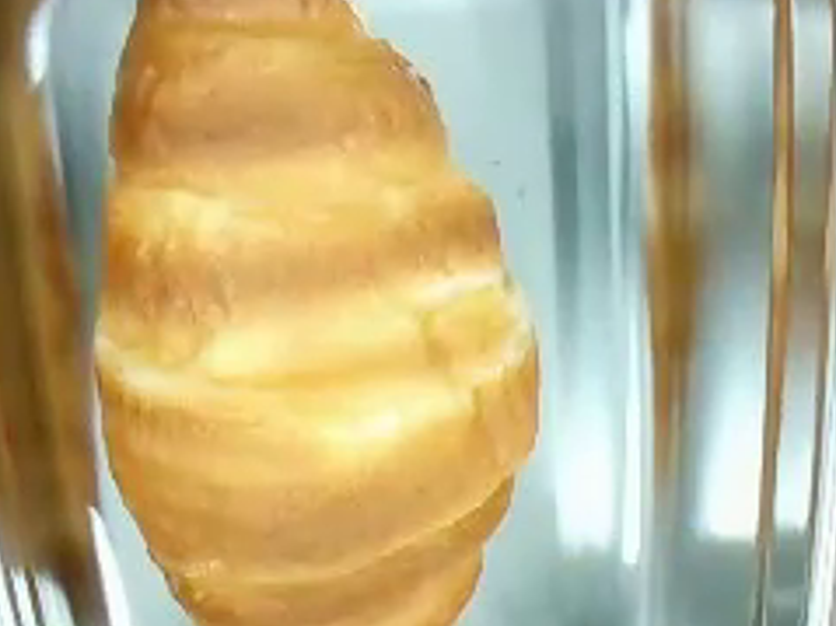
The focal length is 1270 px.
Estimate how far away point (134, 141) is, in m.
0.174
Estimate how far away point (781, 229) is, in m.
0.186
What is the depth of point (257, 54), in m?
0.171
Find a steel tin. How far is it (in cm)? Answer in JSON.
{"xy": [750, 498], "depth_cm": 20.7}
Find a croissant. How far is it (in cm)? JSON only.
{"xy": [306, 382], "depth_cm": 17.1}
